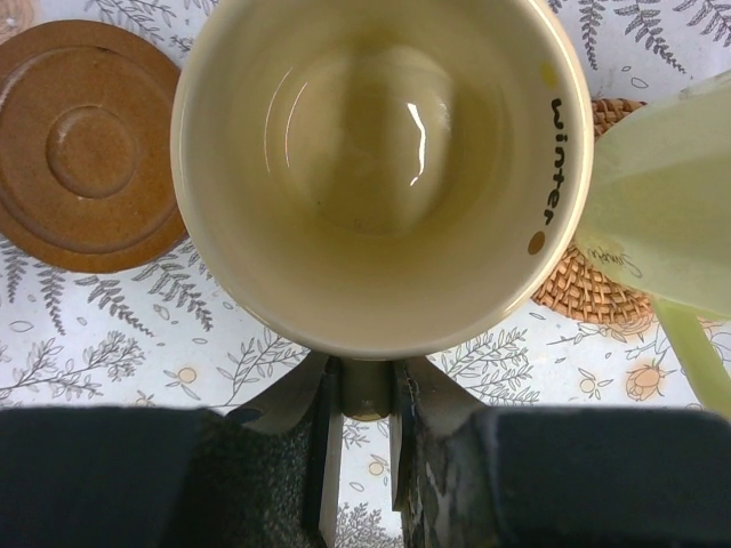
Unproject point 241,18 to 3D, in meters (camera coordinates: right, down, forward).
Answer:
(-0.025, -0.051, 0.087)

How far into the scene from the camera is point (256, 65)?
104 millimetres

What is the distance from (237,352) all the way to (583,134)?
182 millimetres

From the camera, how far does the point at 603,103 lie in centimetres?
20.5

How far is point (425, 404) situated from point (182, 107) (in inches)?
2.84

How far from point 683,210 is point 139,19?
0.23 m

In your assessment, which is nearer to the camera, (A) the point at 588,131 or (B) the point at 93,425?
(B) the point at 93,425

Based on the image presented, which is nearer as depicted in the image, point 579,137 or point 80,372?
point 579,137

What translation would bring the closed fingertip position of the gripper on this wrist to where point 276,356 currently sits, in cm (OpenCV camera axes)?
(-4.5, 2.0, 7.2)

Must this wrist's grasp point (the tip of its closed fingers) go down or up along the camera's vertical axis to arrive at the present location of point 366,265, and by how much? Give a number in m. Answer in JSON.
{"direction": "up", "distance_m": 0.023}

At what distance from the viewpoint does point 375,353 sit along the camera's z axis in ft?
0.31

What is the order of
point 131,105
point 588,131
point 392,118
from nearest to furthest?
point 588,131, point 392,118, point 131,105

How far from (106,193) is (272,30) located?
143mm

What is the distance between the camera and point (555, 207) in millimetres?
93

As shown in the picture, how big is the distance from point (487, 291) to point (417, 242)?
0.04 meters

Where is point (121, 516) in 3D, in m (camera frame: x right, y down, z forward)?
(-0.016, 0.016, 0.029)

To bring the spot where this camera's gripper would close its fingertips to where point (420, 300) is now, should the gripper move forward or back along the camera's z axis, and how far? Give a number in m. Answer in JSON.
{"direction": "back", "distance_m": 0.042}

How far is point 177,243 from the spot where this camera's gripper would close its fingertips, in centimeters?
11.0

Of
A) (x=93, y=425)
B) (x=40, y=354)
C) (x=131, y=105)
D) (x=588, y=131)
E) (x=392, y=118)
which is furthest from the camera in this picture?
(x=40, y=354)

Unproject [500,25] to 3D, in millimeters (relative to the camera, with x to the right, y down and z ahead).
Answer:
(28, -53, 93)

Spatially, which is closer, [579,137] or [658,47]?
[579,137]

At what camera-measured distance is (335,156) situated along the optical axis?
14.0 centimetres

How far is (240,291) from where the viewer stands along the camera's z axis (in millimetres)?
91

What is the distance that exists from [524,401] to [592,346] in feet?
0.14

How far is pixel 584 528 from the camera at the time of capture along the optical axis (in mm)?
29

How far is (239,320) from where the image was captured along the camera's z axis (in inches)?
8.58

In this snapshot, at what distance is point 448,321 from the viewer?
97mm
